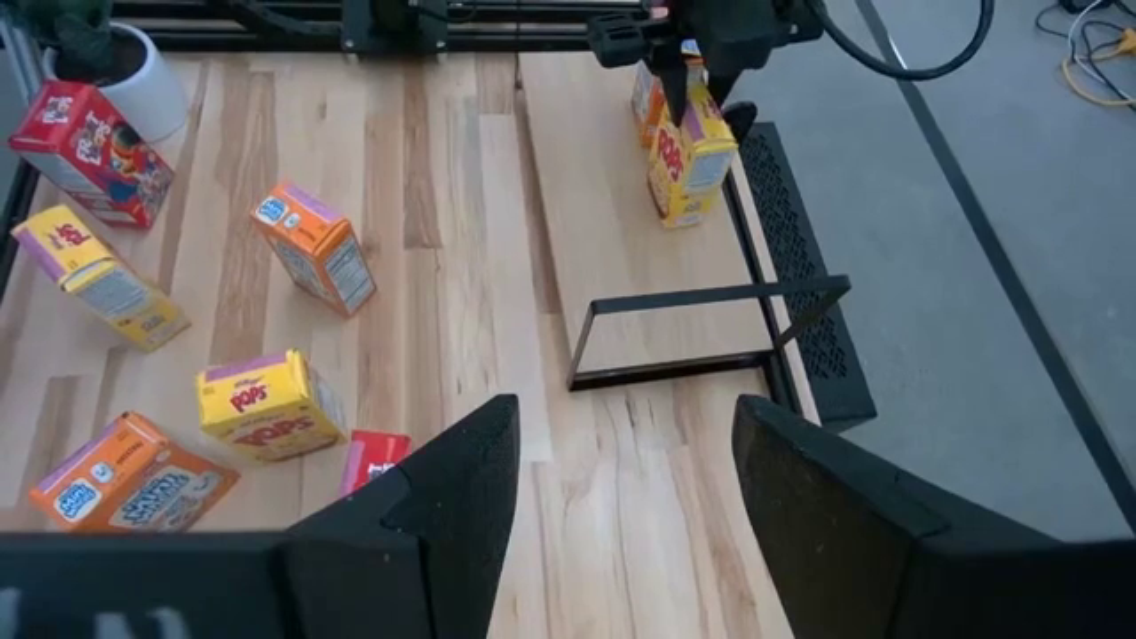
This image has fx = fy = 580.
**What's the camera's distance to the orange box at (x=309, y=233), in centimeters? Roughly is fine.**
Depth: 46 centimeters.

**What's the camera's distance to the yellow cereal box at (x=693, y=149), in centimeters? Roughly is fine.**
Depth: 50 centimeters.

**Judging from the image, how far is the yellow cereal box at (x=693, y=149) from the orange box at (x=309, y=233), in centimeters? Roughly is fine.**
Roughly 33 centimeters in a straight line.

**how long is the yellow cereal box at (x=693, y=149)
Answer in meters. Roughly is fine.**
around 0.13 meters

